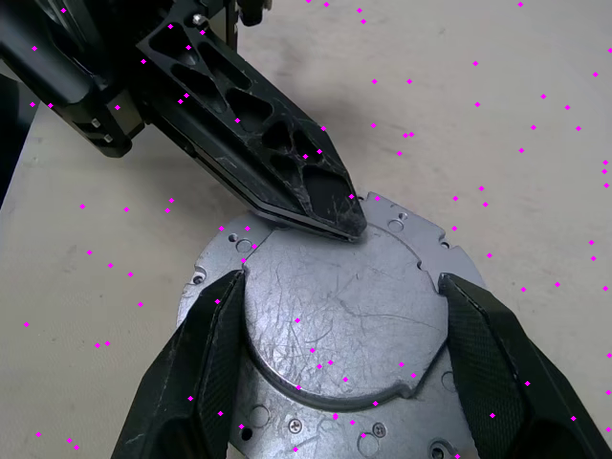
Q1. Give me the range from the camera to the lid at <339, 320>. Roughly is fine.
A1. 10 cm

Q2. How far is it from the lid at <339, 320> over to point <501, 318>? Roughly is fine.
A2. 4 cm

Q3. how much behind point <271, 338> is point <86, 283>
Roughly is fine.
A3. 4 cm

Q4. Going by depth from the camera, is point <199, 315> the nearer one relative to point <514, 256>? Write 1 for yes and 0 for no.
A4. 1

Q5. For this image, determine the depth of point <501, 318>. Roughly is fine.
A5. 8 cm

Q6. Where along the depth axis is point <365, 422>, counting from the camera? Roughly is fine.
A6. 8 cm

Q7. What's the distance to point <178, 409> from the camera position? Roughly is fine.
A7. 6 cm

